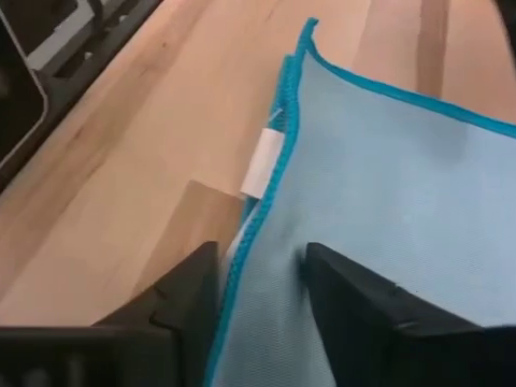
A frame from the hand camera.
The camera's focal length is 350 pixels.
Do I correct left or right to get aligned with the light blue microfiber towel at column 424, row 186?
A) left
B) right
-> B
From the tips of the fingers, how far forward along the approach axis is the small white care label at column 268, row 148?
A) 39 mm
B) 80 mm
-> A
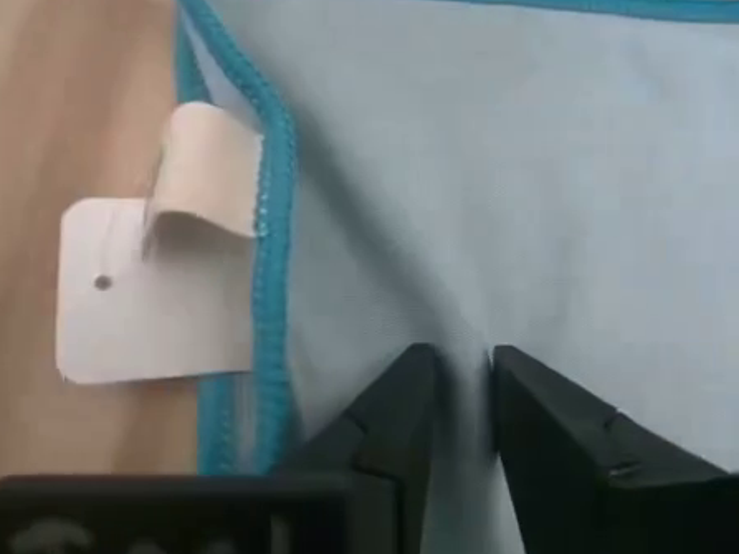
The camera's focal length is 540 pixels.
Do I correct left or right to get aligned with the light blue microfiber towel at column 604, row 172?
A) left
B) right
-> B
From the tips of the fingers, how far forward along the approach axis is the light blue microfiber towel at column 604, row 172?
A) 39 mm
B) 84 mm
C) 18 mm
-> A
